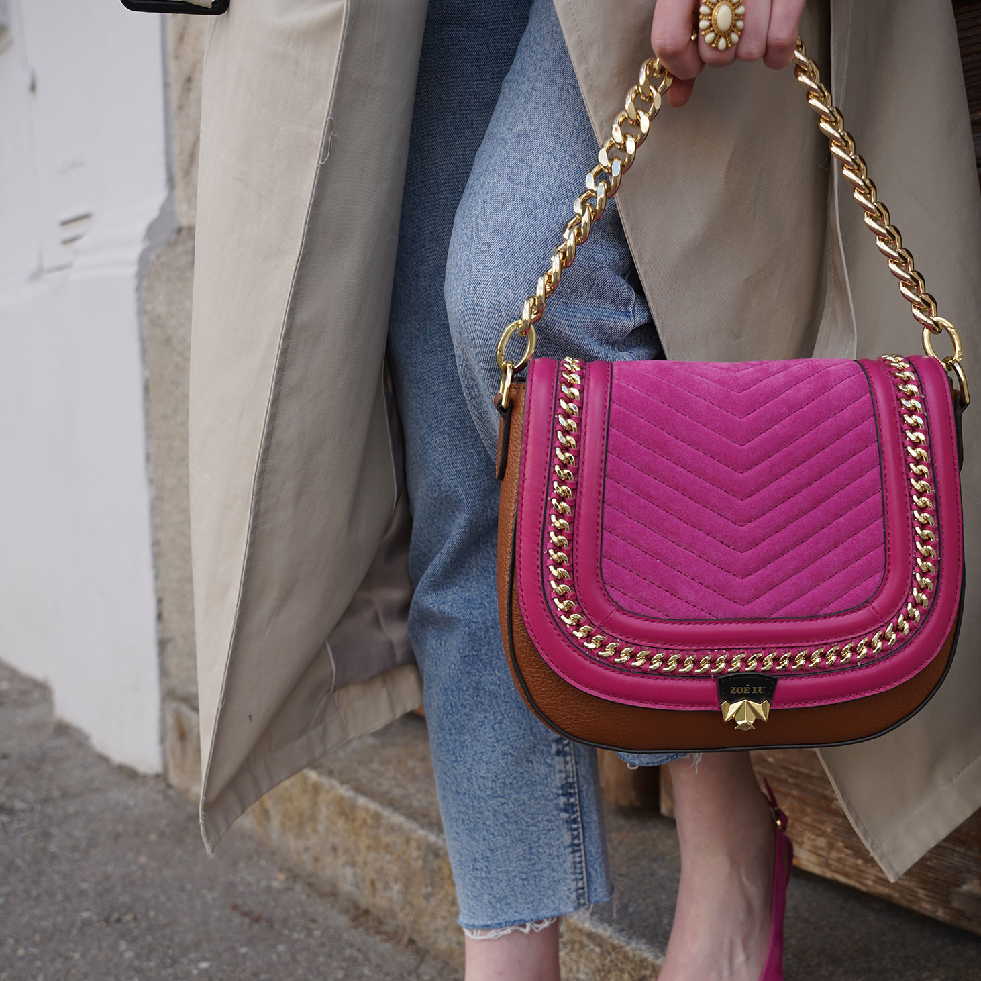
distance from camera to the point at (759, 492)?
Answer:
79cm
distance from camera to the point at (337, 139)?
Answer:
84cm
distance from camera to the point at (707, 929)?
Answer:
99cm
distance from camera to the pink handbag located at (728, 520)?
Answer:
79cm
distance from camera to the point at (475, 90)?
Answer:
92cm
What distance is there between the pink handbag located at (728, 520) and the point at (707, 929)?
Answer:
30cm
